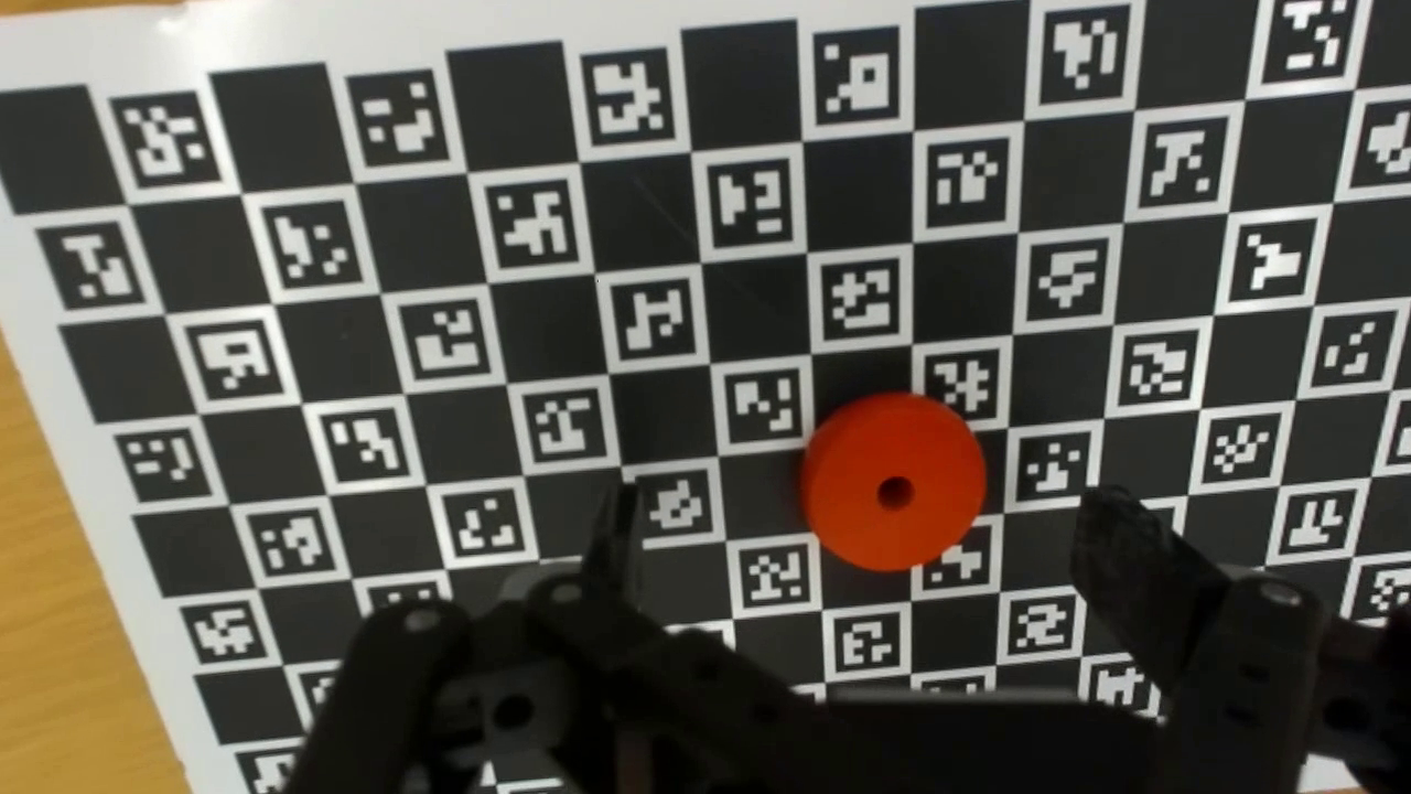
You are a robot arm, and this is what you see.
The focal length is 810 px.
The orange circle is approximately 3.7cm in width.
